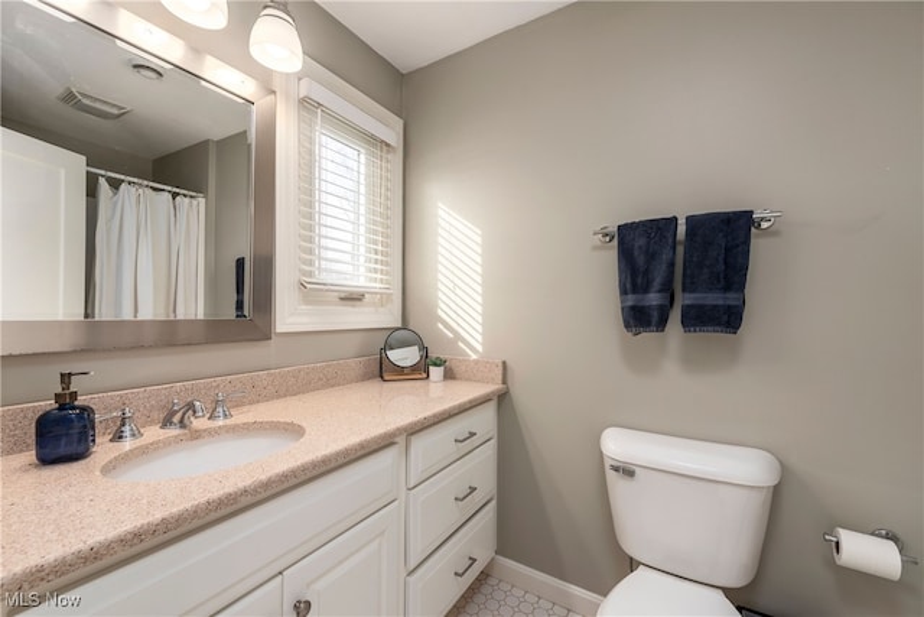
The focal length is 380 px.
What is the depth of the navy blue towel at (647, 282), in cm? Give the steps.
Edge pixels: (649, 218), (648, 332)
True span: about 38.1 cm
Span in the image = sqrt((649 - 648)^2 + (332 - 218)^2) = 114 px
Depth = focal length * true span / span in the image = 380 * 38.1 / 114 = 127.0 cm
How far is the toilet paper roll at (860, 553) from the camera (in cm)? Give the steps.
Edge pixels: (827, 537), (902, 557)
True span: about 20.1 cm
Span in the image = sqrt((902 - 827)^2 + (557 - 537)^2) = 78 px
Depth = focal length * true span / span in the image = 380 * 20.1 / 78 = 97.9 cm
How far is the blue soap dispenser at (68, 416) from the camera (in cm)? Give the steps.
Edge pixels: (64, 371), (64, 463)
True span: about 19.2 cm
Span in the image = 463 - 371 = 92 px
Depth = focal length * true span / span in the image = 380 * 19.2 / 92 = 79.3 cm
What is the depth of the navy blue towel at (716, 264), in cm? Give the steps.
Edge pixels: (720, 211), (709, 332)
True span: about 37.1 cm
Span in the image = sqrt((720 - 709)^2 + (332 - 211)^2) = 121 px
Depth = focal length * true span / span in the image = 380 * 37.1 / 121 = 116.5 cm
